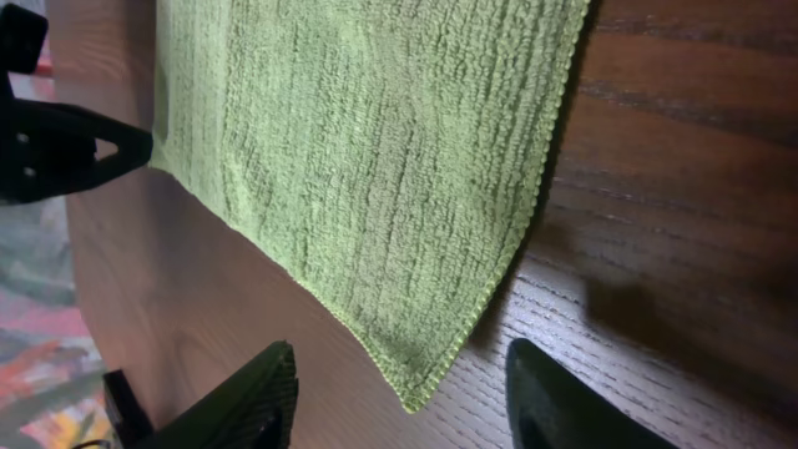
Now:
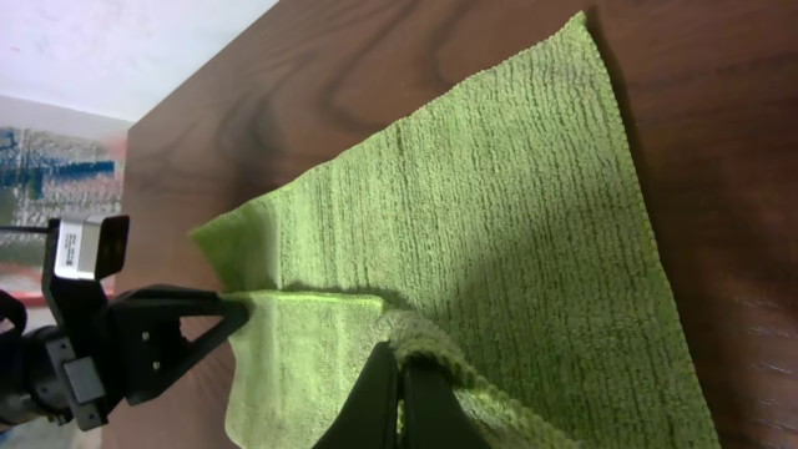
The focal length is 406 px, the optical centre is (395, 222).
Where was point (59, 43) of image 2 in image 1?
out of view
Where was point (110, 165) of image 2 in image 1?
out of view
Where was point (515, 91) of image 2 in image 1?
out of view
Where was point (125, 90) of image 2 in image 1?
out of view
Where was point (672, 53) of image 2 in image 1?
out of view
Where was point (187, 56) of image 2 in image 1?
out of view
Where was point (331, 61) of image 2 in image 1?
out of view
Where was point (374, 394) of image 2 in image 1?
on the gripper
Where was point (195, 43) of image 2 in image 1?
out of view
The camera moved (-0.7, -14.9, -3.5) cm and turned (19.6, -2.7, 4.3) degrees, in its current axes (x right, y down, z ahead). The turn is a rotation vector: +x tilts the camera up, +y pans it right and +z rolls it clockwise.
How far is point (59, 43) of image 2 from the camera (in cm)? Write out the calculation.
Same point in image 1: out of view, so can't triangulate
Estimated depth ≈ 54.0 cm
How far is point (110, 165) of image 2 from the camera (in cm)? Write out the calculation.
Same point in image 1: out of view, so can't triangulate
Estimated depth ≈ 96.1 cm
